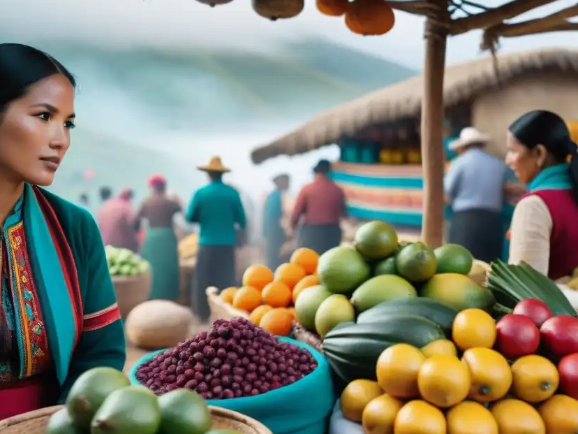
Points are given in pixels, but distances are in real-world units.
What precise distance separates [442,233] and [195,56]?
44.5 feet

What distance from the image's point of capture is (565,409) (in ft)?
4.95

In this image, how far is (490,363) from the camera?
1.52 meters

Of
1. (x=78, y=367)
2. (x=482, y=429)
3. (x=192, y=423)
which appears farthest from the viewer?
(x=78, y=367)

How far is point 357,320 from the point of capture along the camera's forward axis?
1.99m

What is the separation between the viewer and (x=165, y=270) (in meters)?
6.67

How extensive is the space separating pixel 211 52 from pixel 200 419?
15.6m

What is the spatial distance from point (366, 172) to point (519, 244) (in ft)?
17.6

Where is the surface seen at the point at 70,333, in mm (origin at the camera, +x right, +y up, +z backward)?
(-527, -281, -1604)

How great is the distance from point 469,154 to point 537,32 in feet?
6.54

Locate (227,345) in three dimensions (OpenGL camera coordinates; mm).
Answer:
(-150, -312, -1601)

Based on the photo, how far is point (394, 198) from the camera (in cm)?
753

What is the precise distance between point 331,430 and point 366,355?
0.21 metres

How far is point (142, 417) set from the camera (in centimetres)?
99

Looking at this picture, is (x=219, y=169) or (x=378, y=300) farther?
(x=219, y=169)

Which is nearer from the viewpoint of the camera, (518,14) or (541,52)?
(518,14)

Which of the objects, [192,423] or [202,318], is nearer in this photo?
[192,423]

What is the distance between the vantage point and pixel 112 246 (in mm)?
6294

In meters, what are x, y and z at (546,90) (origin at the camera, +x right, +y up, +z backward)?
(2.89, 1.42, -7.38)

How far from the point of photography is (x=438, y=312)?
1.82 meters

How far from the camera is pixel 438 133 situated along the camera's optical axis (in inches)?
131

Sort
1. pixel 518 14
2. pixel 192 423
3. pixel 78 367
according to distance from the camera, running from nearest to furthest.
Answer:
pixel 192 423 < pixel 78 367 < pixel 518 14

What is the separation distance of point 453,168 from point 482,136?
1.19ft
